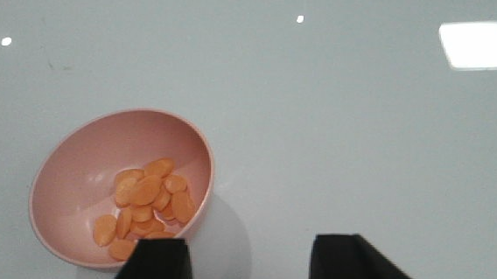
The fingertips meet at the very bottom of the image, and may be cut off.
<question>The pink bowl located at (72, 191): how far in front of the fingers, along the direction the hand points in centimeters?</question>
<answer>20.0 centimetres.</answer>
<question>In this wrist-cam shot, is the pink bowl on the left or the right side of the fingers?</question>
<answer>Left.</answer>
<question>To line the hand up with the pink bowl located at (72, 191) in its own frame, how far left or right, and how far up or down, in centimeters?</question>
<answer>13.3 centimetres to the left; 7.5 centimetres down.</answer>
